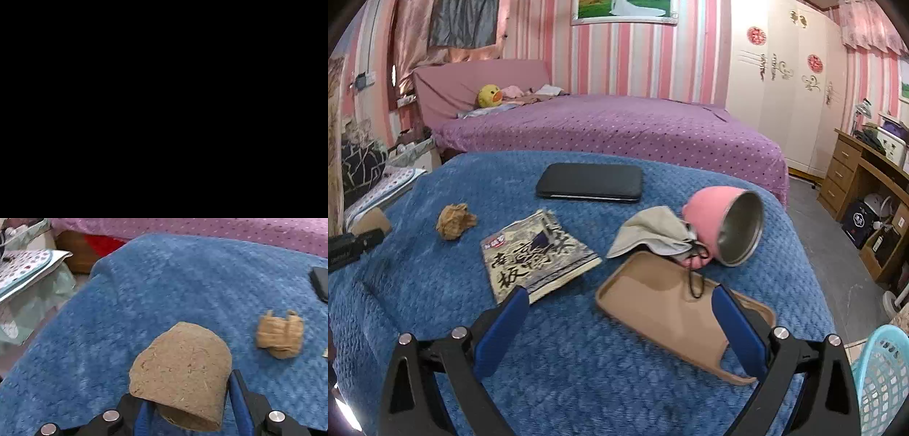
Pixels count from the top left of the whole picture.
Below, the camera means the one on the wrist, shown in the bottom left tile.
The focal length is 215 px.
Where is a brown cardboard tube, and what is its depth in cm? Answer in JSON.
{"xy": [181, 377], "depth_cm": 10.0}
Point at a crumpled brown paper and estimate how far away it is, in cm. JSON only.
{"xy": [280, 334], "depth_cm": 18.8}
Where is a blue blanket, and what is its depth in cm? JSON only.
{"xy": [193, 284], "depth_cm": 28.4}
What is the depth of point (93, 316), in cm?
23.1
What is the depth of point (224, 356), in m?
0.120
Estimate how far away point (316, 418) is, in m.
0.149
